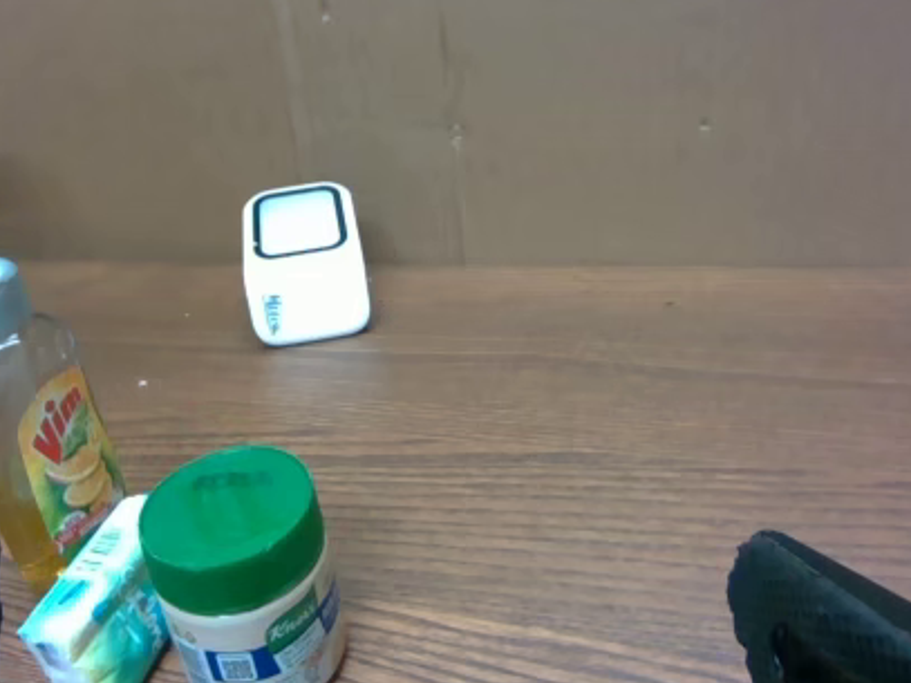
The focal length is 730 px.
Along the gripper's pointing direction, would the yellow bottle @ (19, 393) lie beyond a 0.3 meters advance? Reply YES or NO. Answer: NO
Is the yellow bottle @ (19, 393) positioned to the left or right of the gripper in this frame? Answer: left
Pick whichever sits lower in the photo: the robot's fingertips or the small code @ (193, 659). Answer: the small code @ (193, 659)
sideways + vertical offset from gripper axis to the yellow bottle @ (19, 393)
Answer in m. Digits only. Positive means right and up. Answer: -0.156, -0.090
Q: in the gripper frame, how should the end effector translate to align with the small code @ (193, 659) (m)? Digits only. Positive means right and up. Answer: -0.072, -0.161
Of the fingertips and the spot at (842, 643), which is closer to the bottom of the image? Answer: the spot at (842, 643)
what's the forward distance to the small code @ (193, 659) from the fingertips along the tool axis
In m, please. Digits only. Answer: 0.115
